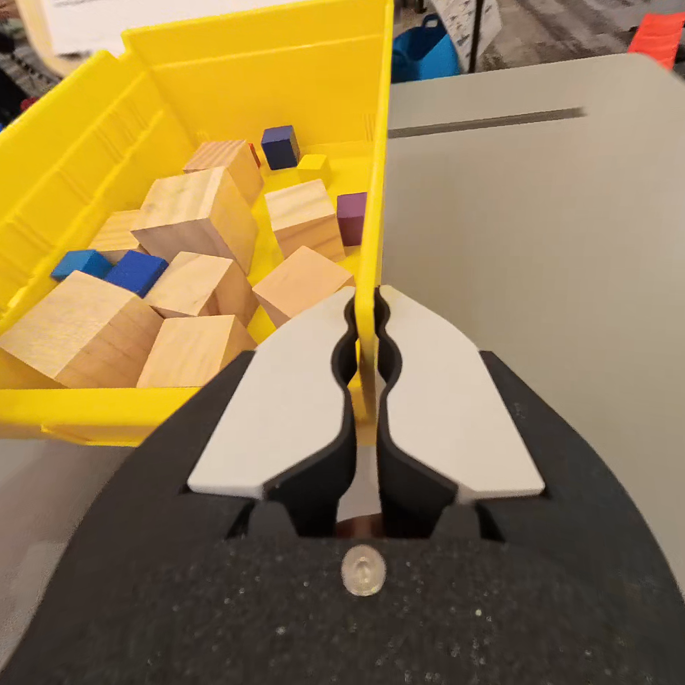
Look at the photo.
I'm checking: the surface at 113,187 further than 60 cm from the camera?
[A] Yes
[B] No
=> [B]
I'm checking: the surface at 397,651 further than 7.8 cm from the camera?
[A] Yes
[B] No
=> [B]
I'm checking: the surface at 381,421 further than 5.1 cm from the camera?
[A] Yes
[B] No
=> [A]
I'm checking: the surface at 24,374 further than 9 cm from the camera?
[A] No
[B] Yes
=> [B]
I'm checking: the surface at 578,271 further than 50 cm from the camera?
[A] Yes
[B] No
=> [B]
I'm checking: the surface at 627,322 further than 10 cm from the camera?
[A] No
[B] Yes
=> [B]
